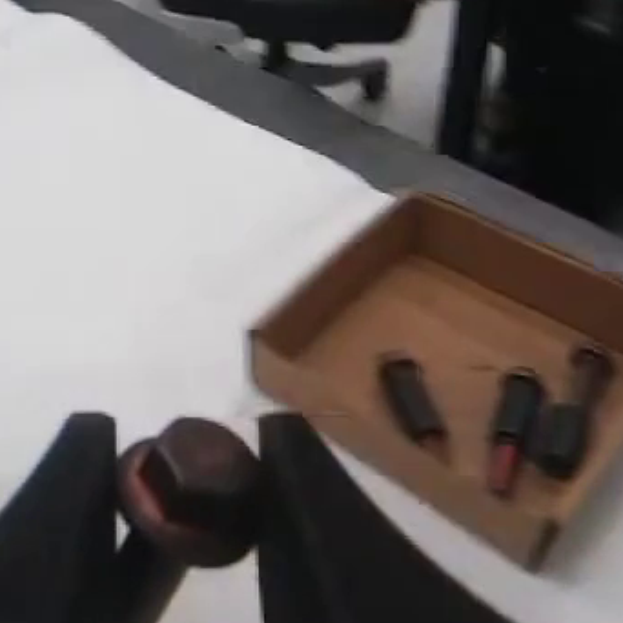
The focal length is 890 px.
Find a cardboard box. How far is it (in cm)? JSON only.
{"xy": [438, 285], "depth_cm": 50.7}
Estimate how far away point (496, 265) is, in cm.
49.6
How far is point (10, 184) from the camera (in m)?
0.586
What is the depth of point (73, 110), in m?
0.654
